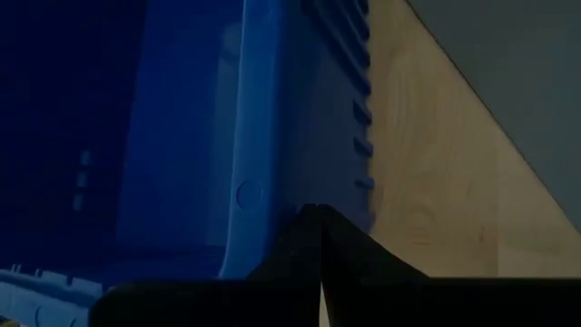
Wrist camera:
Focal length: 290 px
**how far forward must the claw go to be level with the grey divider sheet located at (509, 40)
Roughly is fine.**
I'd say 15 centimeters.

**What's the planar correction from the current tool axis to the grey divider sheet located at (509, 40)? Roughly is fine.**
It's 16 centimeters to the right and 7 centimeters up.

